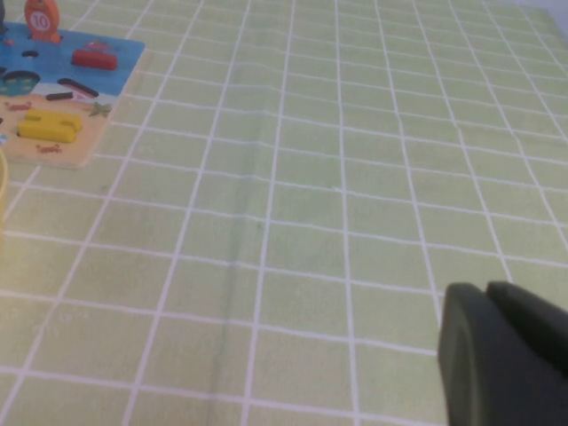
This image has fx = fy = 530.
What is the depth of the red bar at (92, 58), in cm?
40.7
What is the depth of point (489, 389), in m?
0.074
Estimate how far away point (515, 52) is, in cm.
56.9
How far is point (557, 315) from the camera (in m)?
0.096
